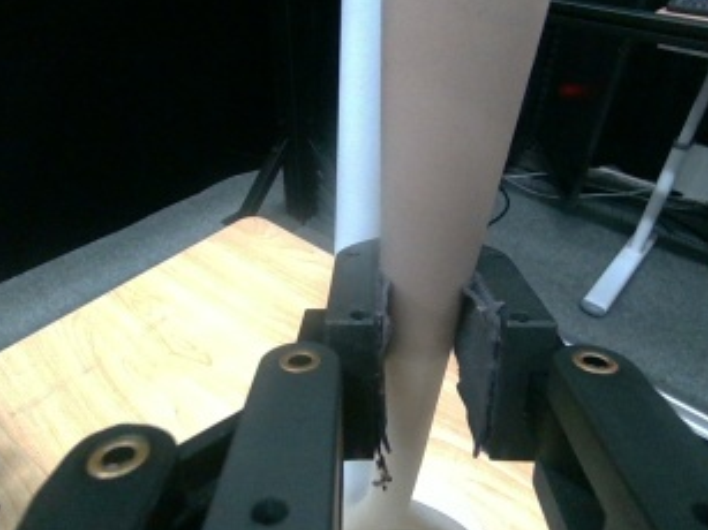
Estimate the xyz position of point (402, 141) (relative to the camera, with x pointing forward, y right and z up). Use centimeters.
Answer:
(7.1, 0.7, 1.7)

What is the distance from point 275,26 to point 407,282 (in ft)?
4.400

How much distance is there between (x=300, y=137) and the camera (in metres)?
1.507

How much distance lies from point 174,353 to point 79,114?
1077 mm

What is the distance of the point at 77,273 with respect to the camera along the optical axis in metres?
1.427

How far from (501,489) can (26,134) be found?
1322mm

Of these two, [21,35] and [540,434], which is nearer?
[540,434]

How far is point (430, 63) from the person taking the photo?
0.204 feet

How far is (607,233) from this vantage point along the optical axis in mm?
1680

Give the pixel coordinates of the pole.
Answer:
[358,125]

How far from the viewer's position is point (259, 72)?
166.7 centimetres

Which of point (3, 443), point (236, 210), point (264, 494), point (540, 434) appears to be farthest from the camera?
point (236, 210)

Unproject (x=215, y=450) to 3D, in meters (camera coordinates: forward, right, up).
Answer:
(0.066, -0.018, -0.024)

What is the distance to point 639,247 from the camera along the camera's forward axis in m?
1.512

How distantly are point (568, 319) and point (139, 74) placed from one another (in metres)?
1.346

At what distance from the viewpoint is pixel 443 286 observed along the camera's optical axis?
0.277 ft

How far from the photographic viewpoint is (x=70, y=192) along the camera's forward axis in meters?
1.360
